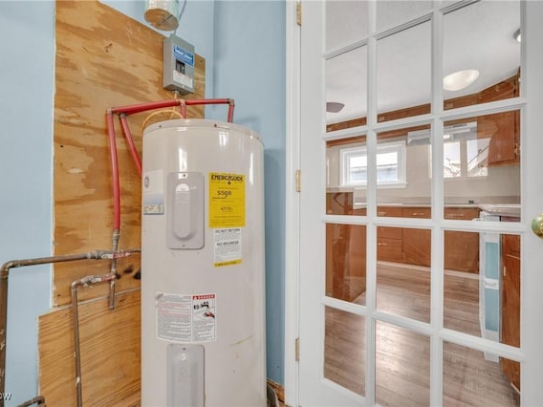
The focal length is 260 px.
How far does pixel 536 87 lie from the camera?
0.77 m

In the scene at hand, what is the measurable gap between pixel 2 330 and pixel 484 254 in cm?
161

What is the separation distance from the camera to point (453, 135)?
91 cm

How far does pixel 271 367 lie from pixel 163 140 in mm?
1229

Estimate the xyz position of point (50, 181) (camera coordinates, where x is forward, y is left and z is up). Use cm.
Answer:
(94, 84, 9)

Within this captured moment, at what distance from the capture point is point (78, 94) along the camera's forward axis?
39.9 inches

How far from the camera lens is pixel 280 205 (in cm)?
131

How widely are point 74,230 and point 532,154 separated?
1.59 meters

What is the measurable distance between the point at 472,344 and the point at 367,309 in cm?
34

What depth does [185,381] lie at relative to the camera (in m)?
0.89

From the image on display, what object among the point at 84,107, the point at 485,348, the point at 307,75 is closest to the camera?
the point at 485,348

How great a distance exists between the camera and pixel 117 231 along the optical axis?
1.08m

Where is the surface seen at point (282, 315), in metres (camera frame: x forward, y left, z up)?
(1.31, -0.05, -0.57)

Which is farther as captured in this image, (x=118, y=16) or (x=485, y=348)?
(x=118, y=16)

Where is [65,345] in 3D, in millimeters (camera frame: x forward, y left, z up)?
(977, 808, -556)

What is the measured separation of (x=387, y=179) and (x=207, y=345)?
0.92 metres

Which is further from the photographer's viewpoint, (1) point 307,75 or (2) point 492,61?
(1) point 307,75

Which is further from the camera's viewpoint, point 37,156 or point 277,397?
point 277,397

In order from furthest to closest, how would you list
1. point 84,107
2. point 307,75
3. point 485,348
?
point 307,75 > point 84,107 > point 485,348

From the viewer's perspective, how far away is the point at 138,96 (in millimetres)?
1213

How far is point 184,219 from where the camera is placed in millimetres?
878

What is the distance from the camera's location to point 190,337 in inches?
35.0

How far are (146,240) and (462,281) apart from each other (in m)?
1.13
